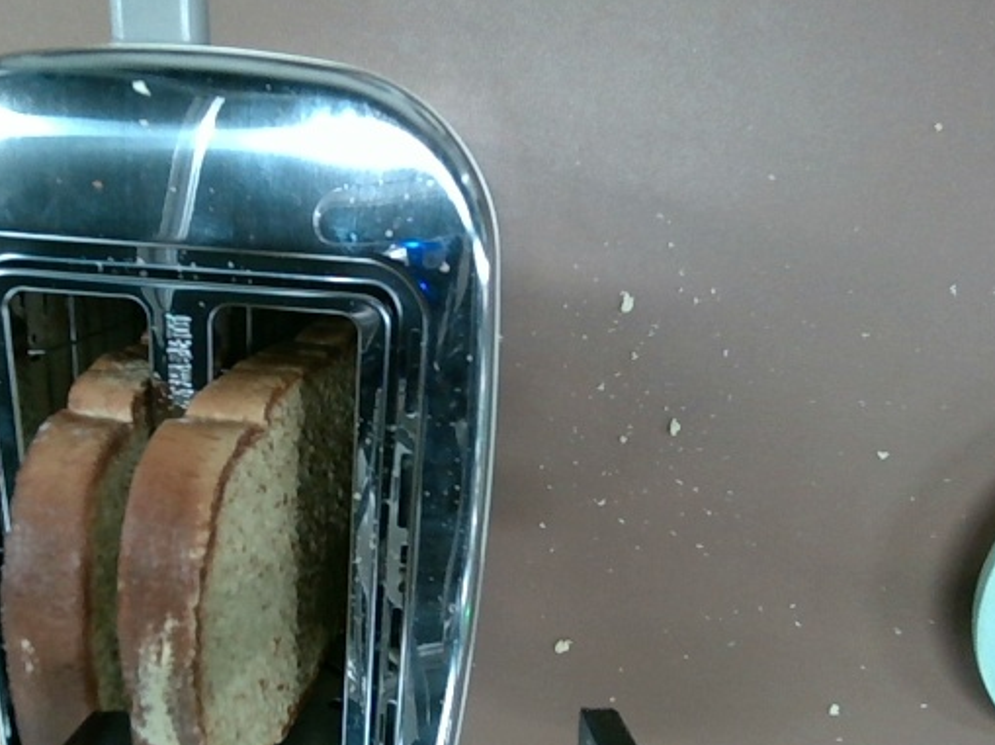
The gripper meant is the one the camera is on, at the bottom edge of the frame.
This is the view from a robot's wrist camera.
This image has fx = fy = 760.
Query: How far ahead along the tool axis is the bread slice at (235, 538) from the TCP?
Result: 0.3 inches
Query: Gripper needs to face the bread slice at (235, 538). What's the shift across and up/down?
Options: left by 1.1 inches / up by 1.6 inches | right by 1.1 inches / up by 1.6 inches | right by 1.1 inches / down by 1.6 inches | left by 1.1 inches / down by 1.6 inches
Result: left by 1.1 inches / up by 1.6 inches
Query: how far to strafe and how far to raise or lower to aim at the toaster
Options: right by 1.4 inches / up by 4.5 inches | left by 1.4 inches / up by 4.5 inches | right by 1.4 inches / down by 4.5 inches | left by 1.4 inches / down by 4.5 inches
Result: left by 1.4 inches / up by 4.5 inches
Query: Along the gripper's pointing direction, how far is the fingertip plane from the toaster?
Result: 0.6 inches
